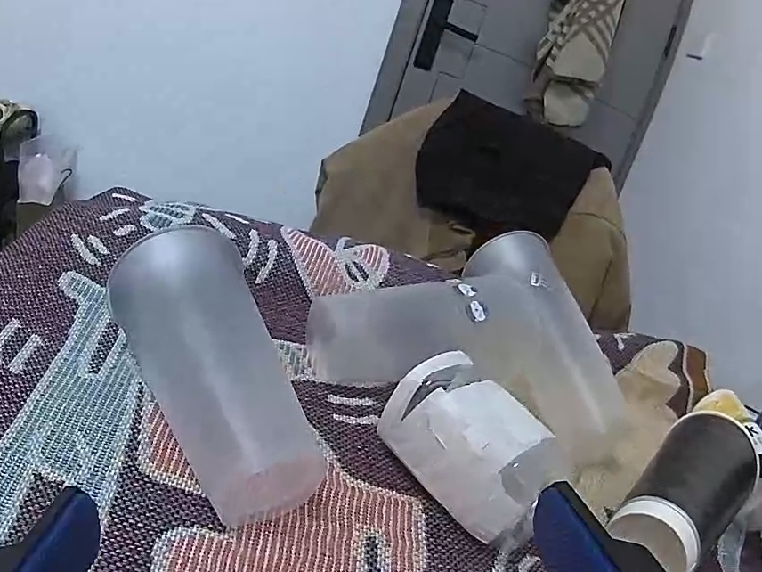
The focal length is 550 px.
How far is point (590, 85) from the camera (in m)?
1.336
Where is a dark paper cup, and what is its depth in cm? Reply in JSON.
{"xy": [693, 488], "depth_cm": 26.2}
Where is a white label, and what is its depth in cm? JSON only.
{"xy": [480, 453], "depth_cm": 26.4}
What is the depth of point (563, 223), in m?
0.844
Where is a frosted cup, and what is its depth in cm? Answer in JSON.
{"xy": [217, 381], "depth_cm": 25.4}
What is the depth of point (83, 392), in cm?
29.5
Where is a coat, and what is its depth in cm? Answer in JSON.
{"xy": [493, 194], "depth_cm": 90.3}
